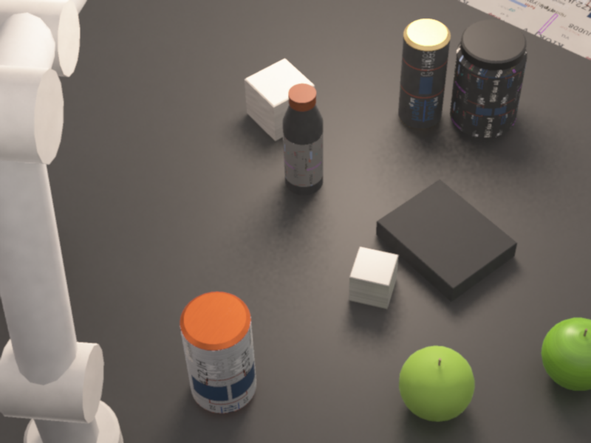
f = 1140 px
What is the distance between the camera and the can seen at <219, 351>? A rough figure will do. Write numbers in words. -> one hundred four centimetres
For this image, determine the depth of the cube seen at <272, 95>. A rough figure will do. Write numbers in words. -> one hundred thirty-three centimetres
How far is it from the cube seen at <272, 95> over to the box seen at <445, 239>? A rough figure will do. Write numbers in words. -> twenty-seven centimetres
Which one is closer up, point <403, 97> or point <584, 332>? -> point <584, 332>
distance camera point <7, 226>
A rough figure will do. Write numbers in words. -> eighty-six centimetres
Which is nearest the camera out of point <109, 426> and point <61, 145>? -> point <109, 426>
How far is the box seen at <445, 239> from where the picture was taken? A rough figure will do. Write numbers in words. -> one hundred twenty-three centimetres
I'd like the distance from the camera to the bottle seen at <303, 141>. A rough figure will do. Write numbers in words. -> one hundred twenty-four centimetres
